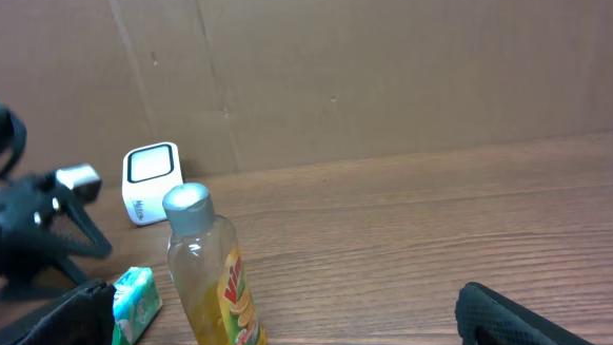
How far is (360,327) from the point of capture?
0.304 metres

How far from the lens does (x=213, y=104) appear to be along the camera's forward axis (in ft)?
1.991

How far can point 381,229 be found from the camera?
1.415 feet

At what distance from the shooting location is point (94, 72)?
58.9 centimetres

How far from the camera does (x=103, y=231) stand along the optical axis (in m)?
0.520

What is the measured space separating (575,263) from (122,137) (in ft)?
2.313

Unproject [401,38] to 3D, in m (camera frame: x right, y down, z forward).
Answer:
(0.151, -0.213, 0.547)

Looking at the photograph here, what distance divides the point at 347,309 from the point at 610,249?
0.273 m

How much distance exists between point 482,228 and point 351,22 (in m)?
0.356

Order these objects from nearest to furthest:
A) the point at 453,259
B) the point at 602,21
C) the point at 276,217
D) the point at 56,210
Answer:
the point at 56,210, the point at 453,259, the point at 276,217, the point at 602,21

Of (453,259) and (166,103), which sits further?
(166,103)

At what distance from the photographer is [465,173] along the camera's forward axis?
1.748 feet

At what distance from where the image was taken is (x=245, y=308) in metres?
0.256

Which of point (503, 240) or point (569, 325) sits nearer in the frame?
point (569, 325)

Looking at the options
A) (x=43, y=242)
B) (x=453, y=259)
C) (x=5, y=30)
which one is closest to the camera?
(x=43, y=242)

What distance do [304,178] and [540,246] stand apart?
1.132 feet

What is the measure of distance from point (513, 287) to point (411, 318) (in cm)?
10.3

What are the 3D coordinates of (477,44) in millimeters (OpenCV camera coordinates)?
(271, -202, 547)

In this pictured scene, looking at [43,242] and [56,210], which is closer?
[43,242]

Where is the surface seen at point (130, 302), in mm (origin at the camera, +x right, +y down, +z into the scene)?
(-163, 119, 307)

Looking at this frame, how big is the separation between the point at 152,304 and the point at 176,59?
1.337 feet

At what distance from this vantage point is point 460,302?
9.5 centimetres

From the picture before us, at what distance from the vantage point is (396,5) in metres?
0.526
